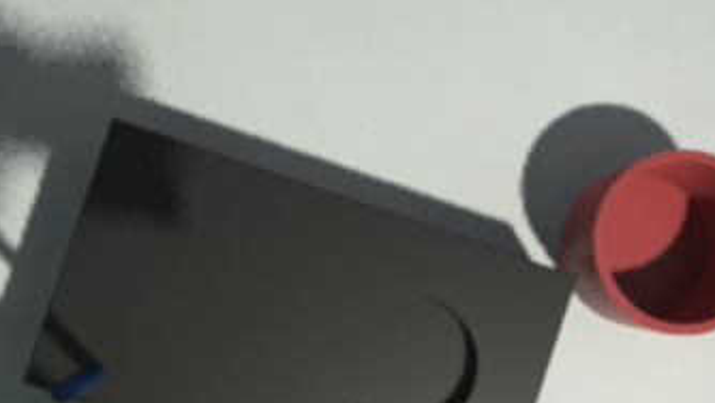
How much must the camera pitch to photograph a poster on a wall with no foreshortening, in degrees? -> About 81°.
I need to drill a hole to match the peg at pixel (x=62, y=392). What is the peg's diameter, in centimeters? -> About 0.4 cm.
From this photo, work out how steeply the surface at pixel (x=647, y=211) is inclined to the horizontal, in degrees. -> About 0°.
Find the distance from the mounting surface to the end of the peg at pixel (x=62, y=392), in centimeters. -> About 4.4 cm.
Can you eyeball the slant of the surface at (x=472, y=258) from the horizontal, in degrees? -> About 0°.
